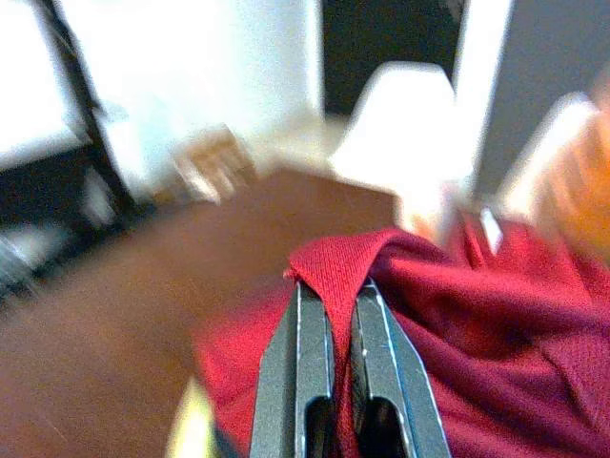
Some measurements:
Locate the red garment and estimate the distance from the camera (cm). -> 497,316, 11.1 centimetres
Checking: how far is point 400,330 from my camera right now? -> Roughly 8.0 centimetres.
